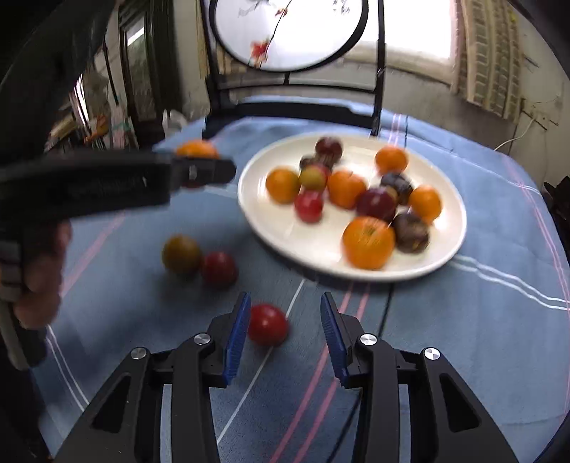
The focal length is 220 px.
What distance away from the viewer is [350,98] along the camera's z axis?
869 mm

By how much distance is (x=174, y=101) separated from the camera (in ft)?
3.920

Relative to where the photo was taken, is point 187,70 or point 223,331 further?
point 187,70

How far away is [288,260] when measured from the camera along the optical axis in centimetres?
19.4

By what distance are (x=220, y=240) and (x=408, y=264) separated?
0.181 metres

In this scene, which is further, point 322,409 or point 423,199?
point 423,199

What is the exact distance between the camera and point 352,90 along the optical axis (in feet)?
0.972

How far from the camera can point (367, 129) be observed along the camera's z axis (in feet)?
1.103

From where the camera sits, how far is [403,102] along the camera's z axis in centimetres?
75.4

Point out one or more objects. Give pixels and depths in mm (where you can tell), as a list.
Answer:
- yellow-green fruit (181, 254): 175 mm
- plate (271, 228)
- red fruit (219, 269): 170 mm
- orange (197, 149): 126 mm

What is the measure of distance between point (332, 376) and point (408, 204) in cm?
19.7

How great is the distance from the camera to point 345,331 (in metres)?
0.085

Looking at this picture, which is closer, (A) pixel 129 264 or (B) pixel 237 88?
(A) pixel 129 264

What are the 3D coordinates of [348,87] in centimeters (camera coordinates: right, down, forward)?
(10.5, -26.3, 29.4)

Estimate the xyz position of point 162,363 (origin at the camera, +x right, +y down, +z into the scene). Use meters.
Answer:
(-0.048, 0.047, 0.065)

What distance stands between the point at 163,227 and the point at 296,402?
9.18 inches

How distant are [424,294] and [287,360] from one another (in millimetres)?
125

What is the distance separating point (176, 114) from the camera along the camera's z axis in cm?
95.9
